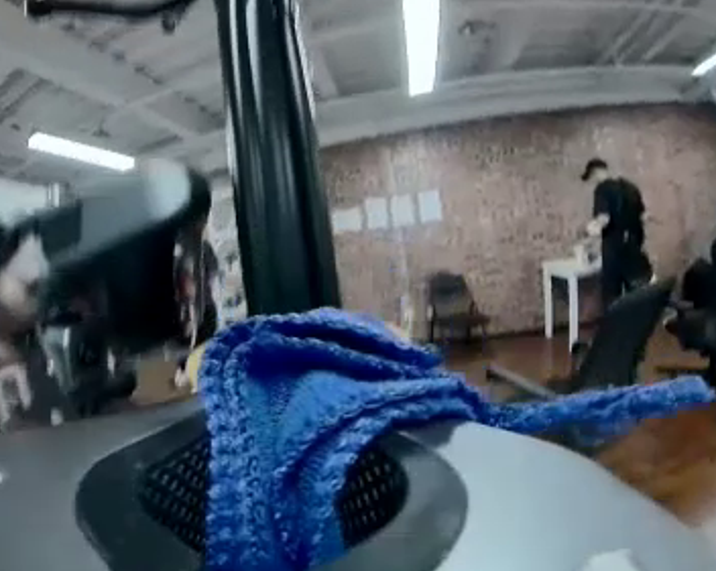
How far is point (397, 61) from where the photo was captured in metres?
2.538

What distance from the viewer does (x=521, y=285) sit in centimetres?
307.1

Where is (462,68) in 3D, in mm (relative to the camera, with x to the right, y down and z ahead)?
(1227, -2226, 2786)

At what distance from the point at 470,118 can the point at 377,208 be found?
1351 mm

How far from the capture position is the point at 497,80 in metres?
2.411

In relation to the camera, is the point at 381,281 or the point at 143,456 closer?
the point at 143,456

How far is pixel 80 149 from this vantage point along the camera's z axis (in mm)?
1984

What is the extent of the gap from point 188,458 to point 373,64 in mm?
3261

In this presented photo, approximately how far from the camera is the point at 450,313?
310.0 centimetres

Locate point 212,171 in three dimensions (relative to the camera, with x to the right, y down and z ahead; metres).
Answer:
(-1.728, -1.364, 3.224)

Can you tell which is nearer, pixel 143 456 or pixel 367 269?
pixel 143 456

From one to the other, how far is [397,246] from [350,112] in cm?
142.5

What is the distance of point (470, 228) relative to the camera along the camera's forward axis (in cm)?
305.5

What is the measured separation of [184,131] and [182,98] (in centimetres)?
35.4

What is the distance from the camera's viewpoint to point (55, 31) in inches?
39.05

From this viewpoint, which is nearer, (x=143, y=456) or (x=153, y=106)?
(x=143, y=456)

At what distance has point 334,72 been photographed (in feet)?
8.325
